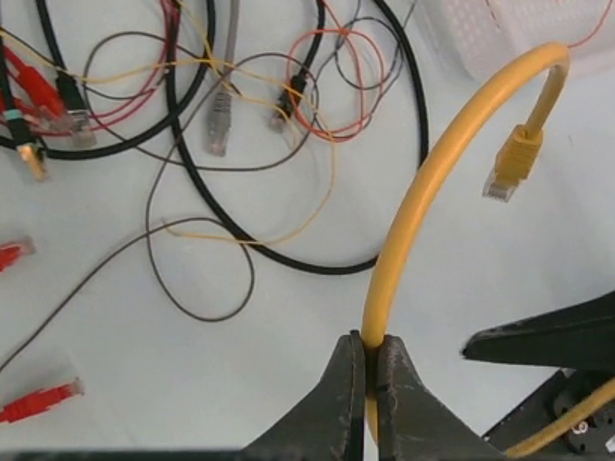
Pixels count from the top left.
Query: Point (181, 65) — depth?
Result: 42.6 cm
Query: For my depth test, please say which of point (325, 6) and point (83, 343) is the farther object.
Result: point (325, 6)
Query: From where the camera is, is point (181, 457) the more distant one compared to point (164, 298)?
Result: no
